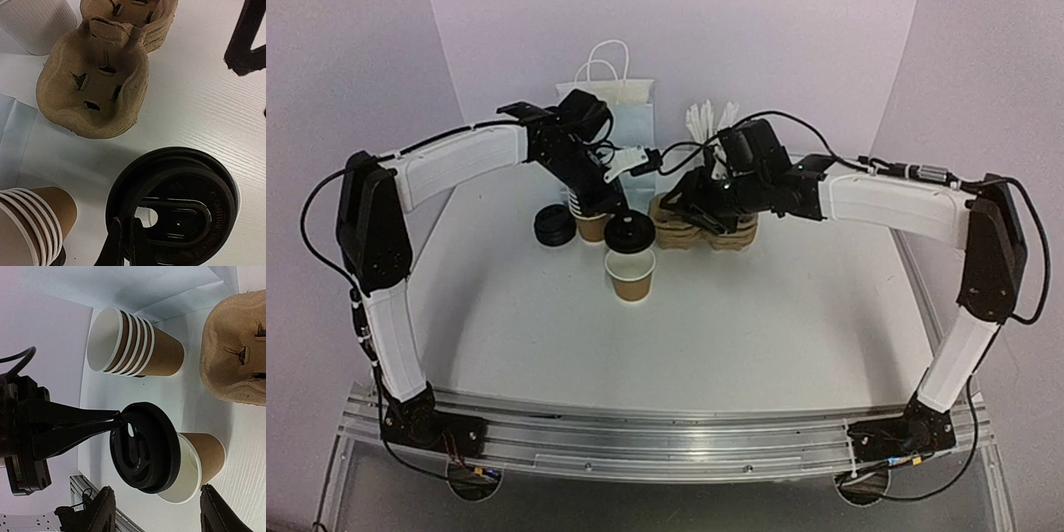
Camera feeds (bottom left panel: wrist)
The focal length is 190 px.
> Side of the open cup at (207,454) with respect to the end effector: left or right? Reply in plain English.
To grasp the open cup at (207,454), the jaws have to slide right.
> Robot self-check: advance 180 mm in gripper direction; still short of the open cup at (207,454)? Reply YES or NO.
NO
